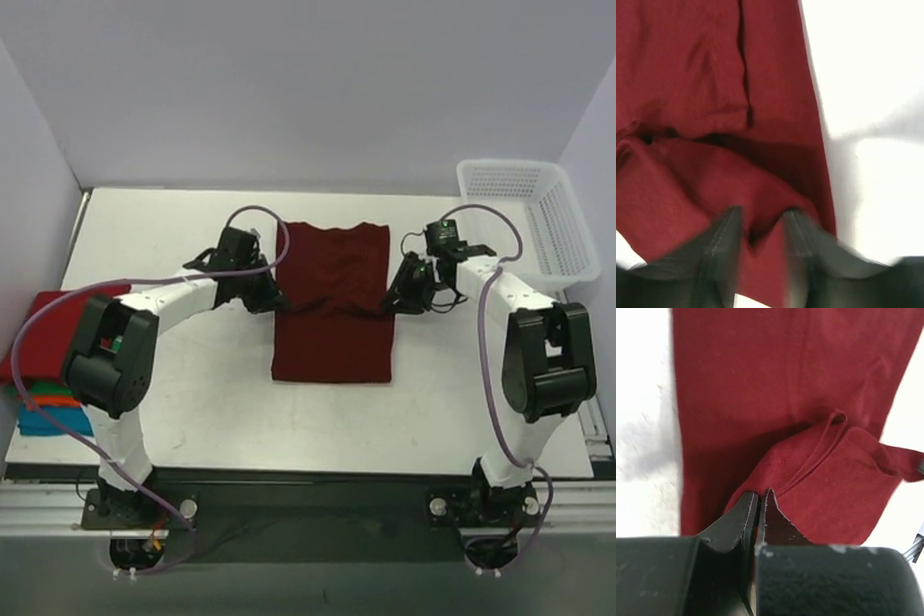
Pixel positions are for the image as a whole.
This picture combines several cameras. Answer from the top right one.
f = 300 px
How far is the fingertip position from the maroon cloth at [673, 102]? In metres, please.
The gap is 0.118 meters.

